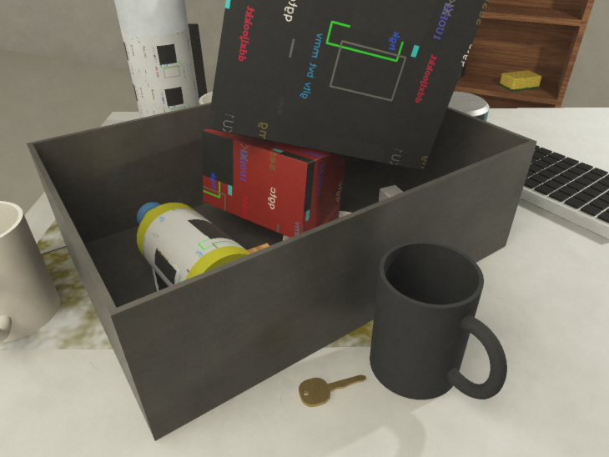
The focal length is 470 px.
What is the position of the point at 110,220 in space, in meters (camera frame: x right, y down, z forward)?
(-0.206, -0.008, 0.504)

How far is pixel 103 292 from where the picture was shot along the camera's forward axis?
0.873 feet

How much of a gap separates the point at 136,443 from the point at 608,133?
2.553 feet

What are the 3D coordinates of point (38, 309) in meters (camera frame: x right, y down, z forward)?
(-0.223, 0.068, 0.400)

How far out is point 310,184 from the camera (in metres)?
0.420

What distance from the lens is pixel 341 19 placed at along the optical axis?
372 mm

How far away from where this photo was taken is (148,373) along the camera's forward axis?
28.6cm

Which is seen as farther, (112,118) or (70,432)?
(112,118)

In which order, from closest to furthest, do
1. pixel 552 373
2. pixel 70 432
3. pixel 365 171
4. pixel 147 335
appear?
pixel 147 335 < pixel 70 432 < pixel 552 373 < pixel 365 171

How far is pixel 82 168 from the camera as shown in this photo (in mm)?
461

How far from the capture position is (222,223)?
528mm

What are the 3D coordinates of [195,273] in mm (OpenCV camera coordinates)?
(-77, 32, 335)

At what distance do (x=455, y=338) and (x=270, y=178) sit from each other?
0.712 feet

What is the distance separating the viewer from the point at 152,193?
51.7 centimetres

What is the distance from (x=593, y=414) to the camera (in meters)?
0.331

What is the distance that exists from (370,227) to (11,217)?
0.983 feet

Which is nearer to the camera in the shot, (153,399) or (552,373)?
(153,399)

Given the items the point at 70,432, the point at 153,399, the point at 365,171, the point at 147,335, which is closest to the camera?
the point at 147,335

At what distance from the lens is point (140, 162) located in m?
0.492

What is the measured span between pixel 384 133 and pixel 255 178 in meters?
0.126

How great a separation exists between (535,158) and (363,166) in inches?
9.01

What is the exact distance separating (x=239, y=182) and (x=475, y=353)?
26.3cm

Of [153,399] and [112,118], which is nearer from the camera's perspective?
[153,399]
